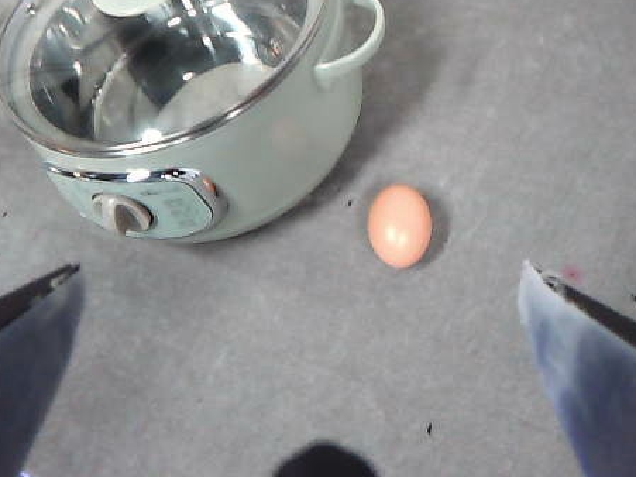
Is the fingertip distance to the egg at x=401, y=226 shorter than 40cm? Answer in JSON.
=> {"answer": true}
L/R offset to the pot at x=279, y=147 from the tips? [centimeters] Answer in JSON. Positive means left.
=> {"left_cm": 2.3}
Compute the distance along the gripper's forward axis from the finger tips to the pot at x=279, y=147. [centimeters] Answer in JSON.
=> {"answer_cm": 26.7}
